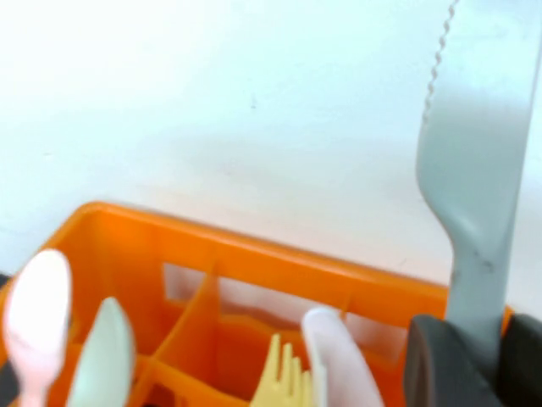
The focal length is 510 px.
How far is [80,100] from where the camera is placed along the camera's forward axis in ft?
0.860

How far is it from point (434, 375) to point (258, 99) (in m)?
0.164

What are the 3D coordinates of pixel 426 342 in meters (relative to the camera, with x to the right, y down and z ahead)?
(0.030, 0.025, 0.100)

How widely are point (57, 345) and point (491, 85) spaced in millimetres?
164

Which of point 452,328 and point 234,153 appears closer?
point 452,328

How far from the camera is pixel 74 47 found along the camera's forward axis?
0.800 feet

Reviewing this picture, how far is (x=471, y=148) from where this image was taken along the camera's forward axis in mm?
107

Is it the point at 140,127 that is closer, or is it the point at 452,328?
the point at 452,328

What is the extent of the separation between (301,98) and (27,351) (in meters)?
0.147

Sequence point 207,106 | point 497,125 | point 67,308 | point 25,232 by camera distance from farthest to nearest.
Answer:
point 25,232 > point 207,106 > point 67,308 > point 497,125

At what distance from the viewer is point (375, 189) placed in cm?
23.7

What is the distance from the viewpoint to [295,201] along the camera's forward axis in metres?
0.255

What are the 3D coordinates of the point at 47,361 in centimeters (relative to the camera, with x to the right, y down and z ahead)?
(-8.1, 5.4, 18.9)

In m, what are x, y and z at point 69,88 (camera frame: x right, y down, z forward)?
(-0.100, -0.063, 0.260)

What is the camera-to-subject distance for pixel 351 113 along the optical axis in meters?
0.219

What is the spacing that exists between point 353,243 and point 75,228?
0.135 meters

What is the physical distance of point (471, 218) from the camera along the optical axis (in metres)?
0.111

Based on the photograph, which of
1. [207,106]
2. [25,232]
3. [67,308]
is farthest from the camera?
[25,232]

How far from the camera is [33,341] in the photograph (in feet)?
0.617

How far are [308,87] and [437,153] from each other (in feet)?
0.388

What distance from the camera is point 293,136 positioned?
0.234m

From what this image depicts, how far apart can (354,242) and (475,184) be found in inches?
5.92

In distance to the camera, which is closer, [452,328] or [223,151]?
[452,328]
